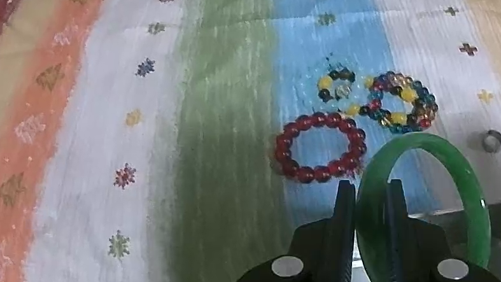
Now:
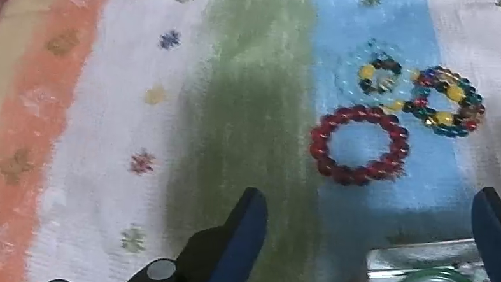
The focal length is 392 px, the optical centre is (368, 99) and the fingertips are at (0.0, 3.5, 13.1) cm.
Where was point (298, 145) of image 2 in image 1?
[263, 152]
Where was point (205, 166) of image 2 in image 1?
[181, 176]
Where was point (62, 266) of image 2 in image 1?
[55, 273]
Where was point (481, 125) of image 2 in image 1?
[435, 121]
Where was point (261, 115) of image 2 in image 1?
[229, 129]
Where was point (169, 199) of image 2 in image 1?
[149, 207]
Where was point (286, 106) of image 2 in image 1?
[252, 119]
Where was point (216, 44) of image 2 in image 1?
[187, 69]
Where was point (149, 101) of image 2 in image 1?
[129, 123]
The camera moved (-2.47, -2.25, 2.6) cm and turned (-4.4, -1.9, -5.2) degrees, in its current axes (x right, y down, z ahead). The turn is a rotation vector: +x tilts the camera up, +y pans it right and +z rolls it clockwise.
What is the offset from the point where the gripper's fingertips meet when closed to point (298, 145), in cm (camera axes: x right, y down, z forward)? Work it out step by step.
In image 1: (263, 152)
Lens distortion: small
Without the rotation = (263, 152) rotated by (4.4, 1.9, 5.2) degrees = (274, 112)
Disparity in y = 112 - 145 = -33 px
Pixels from centre = 112 - 99 = 13 px
Depth = (focal length * move down - pixels from centre * move ahead) / disparity = (392 * (-2.25) - 13 * 2.6) / (-33) = (-882 - 33.8) / (-33) = -915.8 / (-33) = 27.8 cm
Right of the camera = (x - centre x) * depth / focal length = (298 - 368) * 27.8 / 392 = -5.0 cm
Down from the camera = (y - centre y) * depth / focal length = (145 - 99) * 27.8 / 392 = 3.3 cm
Offset = (right, down, depth) - fingertips = (-5.0, 3.3, 27.8) - (0.0, 3.5, 13.1) = (-5.0, -0.2, 14.7) cm
Between the fingers? no
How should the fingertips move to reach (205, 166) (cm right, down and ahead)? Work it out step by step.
In image 1: (181, 176)
Lens distortion: noticeable, but triangulation still works here
Without the rotation = (181, 176) rotated by (4.4, 1.9, 5.2) degrees = (194, 128)
Disparity in y = 128 - 166 = -38 px
Pixels from centre = 128 - 99 = 29 px
Depth = (focal length * move down - pixels from centre * move ahead) / disparity = (392 * (-2.25) - 29 * 2.6) / (-38) = (-882 - 75.4) / (-38) = -957.4 / (-38) = 25.2 cm
Right of the camera: about -11.3 cm
Down from the camera: about 4.6 cm
Offset = (right, down, depth) - fingertips = (-11.3, 4.6, 25.2) - (0.0, 3.5, 13.1) = (-11.3, 1.1, 12.1) cm
Between the fingers? no
